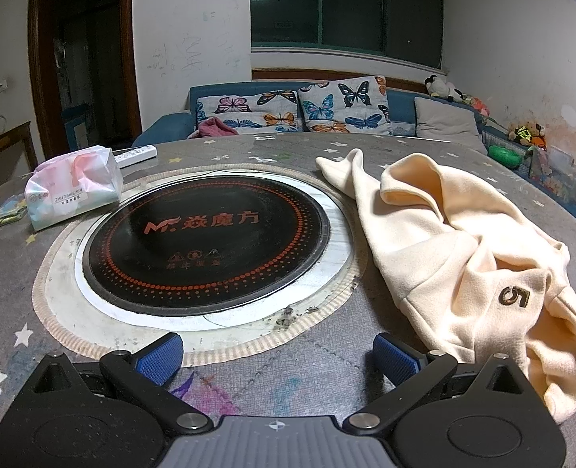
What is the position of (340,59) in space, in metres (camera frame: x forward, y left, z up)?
(2.204, -0.453, 1.516)

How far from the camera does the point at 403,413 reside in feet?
0.193

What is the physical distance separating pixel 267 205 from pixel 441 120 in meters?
2.139

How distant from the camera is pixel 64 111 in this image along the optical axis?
2.129 m

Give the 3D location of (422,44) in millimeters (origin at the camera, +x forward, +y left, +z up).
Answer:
(2416, -1427, 2048)

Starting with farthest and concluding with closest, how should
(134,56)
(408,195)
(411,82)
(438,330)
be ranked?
1. (411,82)
2. (134,56)
3. (408,195)
4. (438,330)

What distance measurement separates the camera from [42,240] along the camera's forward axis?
245mm

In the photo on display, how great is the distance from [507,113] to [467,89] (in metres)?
0.588

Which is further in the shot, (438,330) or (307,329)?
(307,329)

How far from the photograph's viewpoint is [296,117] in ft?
5.859

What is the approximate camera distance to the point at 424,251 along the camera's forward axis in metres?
0.169

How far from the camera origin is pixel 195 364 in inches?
5.56

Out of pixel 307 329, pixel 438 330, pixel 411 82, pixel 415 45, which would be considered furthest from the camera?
pixel 415 45

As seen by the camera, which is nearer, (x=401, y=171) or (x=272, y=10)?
(x=401, y=171)

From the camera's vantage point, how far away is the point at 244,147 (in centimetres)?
47.7

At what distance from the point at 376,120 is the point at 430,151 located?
1.446 meters

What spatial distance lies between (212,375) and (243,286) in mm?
73

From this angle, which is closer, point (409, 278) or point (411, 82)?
point (409, 278)

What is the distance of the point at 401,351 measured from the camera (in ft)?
0.360

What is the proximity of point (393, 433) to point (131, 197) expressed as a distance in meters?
0.363

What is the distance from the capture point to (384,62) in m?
2.285

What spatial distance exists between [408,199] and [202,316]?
17.9cm

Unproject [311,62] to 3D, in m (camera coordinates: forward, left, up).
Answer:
(2.169, -0.200, 1.439)
